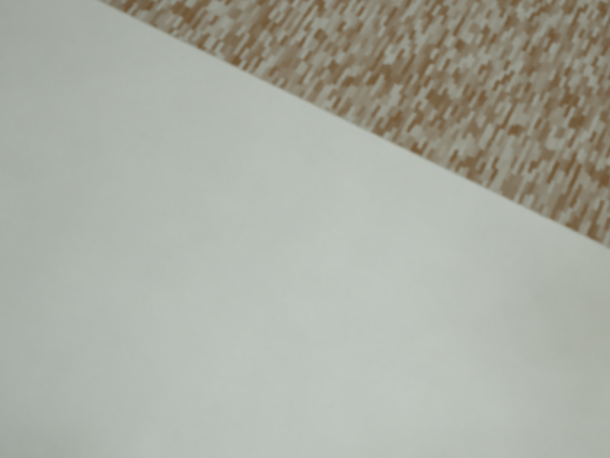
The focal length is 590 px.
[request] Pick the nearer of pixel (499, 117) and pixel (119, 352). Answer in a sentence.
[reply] Pixel (119, 352) is closer.
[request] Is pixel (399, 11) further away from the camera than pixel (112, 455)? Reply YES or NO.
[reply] YES
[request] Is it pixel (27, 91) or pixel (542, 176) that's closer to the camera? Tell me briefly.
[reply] Going with pixel (27, 91).
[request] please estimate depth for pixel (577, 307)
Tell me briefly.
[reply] Somewhere near 11.0 in.
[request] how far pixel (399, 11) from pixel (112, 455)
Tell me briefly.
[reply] roughly 52.0 in
